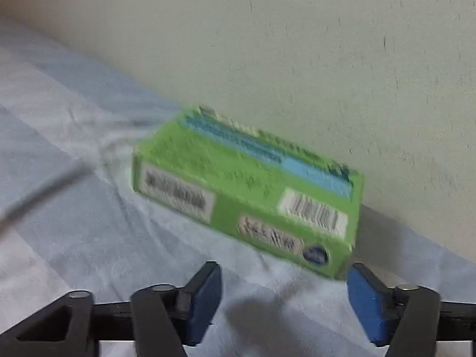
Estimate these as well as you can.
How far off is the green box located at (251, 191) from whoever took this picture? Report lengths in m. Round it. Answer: 0.21
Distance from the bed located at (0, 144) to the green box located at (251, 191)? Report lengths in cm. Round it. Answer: 17
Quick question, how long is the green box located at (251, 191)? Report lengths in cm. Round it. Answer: 13
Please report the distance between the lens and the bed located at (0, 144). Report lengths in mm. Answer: 200
